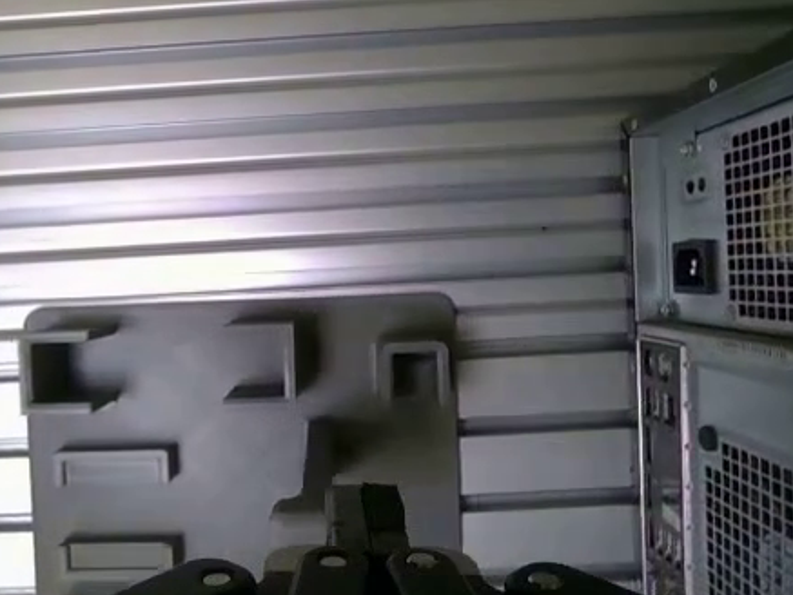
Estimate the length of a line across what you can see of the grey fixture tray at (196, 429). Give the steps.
True size ≈ 21.4 cm
Edges: (32, 462), (456, 445)
Size in the image = √((456 − 32)² + (462 − 445)²) = 424 px
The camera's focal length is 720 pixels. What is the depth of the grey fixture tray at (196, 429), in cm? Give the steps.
Depth = focal length × true size ÷ size in the image = 720 × 21.4 ÷ 424 = 36.3 cm
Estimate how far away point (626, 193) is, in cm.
35.5
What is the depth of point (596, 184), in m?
0.356
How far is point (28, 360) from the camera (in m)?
0.326
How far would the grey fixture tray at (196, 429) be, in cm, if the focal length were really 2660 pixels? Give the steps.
Depth = focal length × true size ÷ size in the image = 2660 × 21.4 ÷ 424 = 134.3 cm
